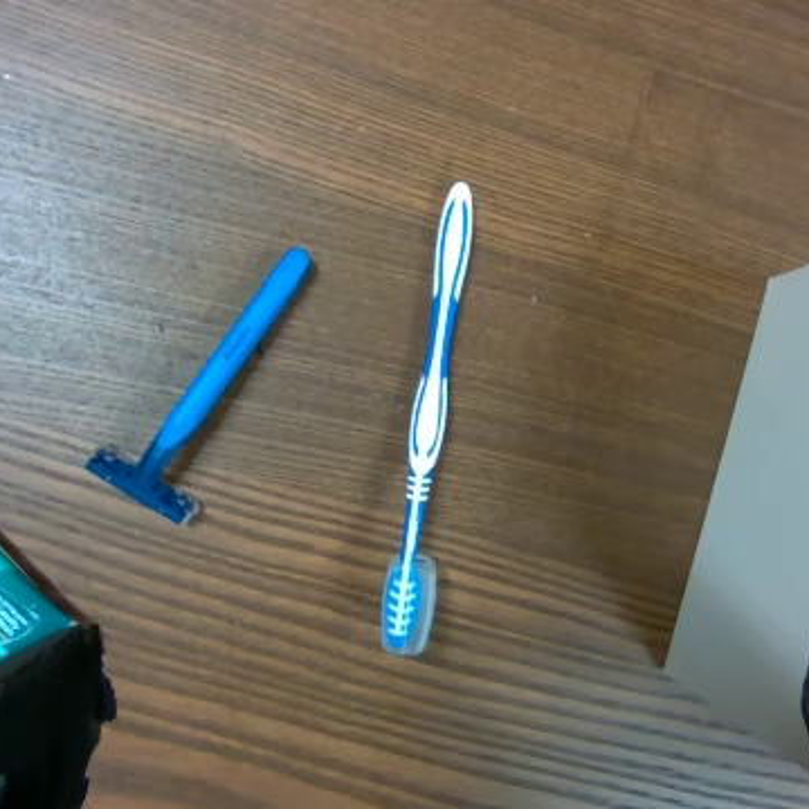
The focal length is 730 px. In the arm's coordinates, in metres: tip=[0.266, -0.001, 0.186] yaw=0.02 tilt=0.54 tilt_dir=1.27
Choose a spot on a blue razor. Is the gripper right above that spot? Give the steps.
Blue razor: pixel (135, 479)
Spot straight below the gripper: (361, 517)
Offset right in the picture ≈ -0.083 m
Offset up in the picture ≈ 0.015 m
Picture right, in the arm's axes = (cos(yaw), sin(yaw)) = (cos(0.02), sin(0.02)) = (1.000, 0.020)
Picture up, in the arm's axes = (-sin(yaw), cos(yaw)) = (-0.020, 1.000)
Move = offset right × picture right + offset up × picture up = -0.083 × (1.000, 0.020) + 0.015 × (-0.020, 1.000) = (-0.083, 0.013) m
Target = tip + move = (0.266, -0.001) + (-0.083, 0.013) = (0.183, 0.012) m
Distance to move = √((-0.083)² + 0.013²) = 0.084 m
Lined up (within 0.02 m)? 0.084 ≥ 0.02, so no
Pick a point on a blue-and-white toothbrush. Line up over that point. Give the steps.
Blue-and-white toothbrush: pixel (410, 585)
Spot straight below the gripper: (361, 517)
Offset right in the picture ≈ 0.017 m
Offset up in the picture ≈ -0.024 m
Picture right, in the arm's axes = (cos(yaw), sin(yaw)) = (cos(0.02), sin(0.02)) = (1.000, 0.020)
Picture up, in the arm's axes = (-sin(yaw), cos(yaw)) = (-0.020, 1.000)
Move = offset right × picture right + offset up × picture up = 0.017 × (1.000, 0.020) + (-0.024) × (-0.020, 1.000) = (0.017, -0.024) m
Target = tip + move = (0.266, -0.001) + (0.017, -0.024) = (0.283, -0.025) m
Distance to move = √(0.017² + (-0.024)²) = 0.029 m
Lined up to begin with (within 0.02 m)? 0.029 ≥ 0.02, so no
